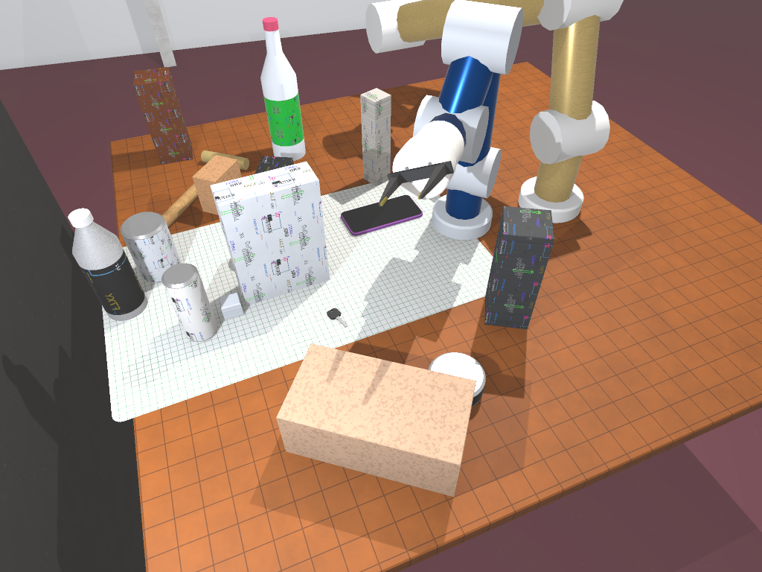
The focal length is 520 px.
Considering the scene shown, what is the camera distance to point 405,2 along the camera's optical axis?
3.594 ft

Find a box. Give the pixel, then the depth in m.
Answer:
(378, 418), 0.657 m

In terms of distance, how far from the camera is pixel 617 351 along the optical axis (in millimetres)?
840

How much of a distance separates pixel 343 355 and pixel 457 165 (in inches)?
16.63

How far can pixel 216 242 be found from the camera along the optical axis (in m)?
1.032

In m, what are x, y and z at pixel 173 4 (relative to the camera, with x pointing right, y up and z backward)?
(-1.325, 1.801, -3.353)

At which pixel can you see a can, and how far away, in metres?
(149,244), 0.891 metres

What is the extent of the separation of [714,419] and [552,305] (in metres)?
0.287

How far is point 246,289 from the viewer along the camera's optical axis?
887 mm

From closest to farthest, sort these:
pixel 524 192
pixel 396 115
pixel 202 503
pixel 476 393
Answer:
pixel 202 503 < pixel 476 393 < pixel 524 192 < pixel 396 115

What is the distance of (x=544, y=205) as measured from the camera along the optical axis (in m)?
1.052

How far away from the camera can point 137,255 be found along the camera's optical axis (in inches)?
35.67

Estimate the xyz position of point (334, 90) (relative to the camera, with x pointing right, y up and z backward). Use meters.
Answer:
(-0.276, 1.159, -3.110)

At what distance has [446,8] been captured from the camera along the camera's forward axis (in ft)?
3.284

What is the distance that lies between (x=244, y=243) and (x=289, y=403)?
0.920 feet

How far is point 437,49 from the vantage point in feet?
11.545

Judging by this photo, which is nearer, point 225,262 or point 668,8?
point 225,262

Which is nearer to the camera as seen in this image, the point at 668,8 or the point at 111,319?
the point at 111,319

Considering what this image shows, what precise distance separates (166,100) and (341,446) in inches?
34.11
